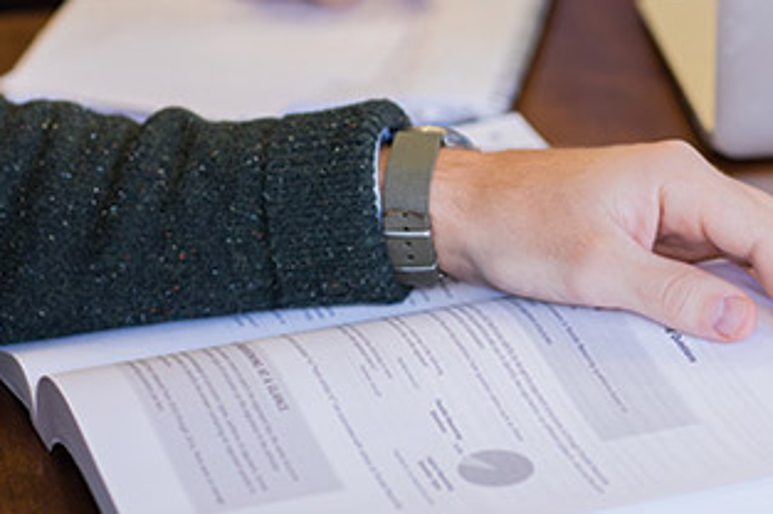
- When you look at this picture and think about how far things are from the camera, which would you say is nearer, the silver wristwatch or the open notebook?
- That would be the silver wristwatch.
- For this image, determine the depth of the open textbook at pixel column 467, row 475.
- About 83.2 centimeters from the camera.
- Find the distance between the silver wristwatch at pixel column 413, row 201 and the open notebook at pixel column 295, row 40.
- Roughly 26.9 centimeters in a straight line.
